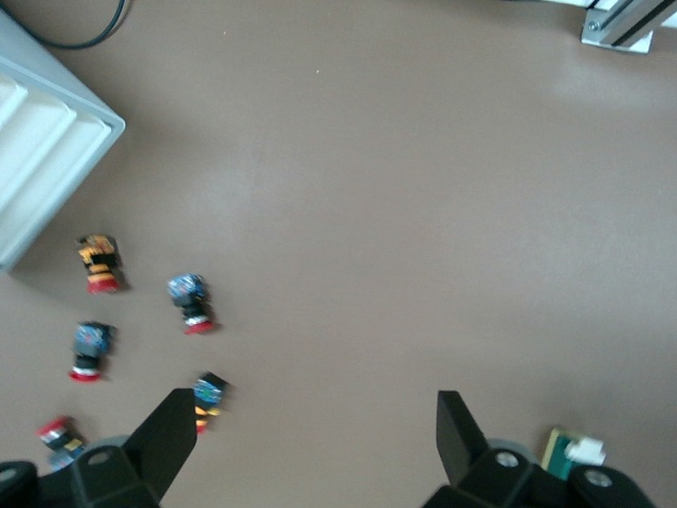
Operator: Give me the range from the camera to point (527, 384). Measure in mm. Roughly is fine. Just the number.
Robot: 531
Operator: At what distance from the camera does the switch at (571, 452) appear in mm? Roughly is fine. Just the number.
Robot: 486
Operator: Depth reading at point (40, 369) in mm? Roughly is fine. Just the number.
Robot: 587
